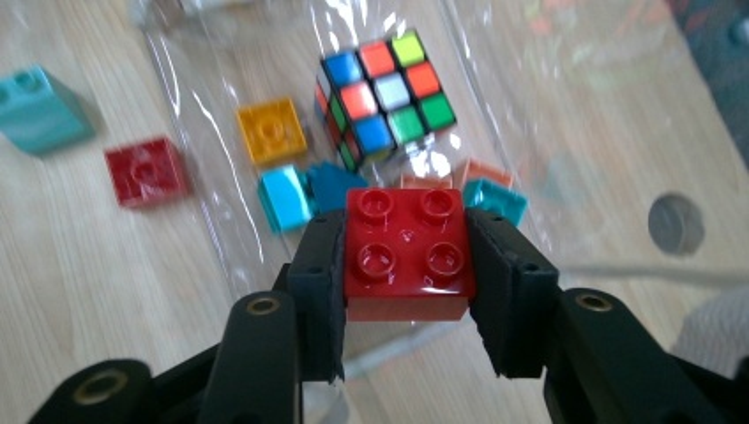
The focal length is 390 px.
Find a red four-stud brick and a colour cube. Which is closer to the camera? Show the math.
Red four-stud brick: at (405, 253), depth ≈ 9.4 cm
Colour cube: at (380, 83), depth ≈ 19.4 cm
Depths: 9.4 < 19.4
Answer: red four-stud brick
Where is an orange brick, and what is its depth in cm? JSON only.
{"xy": [272, 131], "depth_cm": 22.1}
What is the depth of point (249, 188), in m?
0.23
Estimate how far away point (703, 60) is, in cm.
31.7
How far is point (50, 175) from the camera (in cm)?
21.2
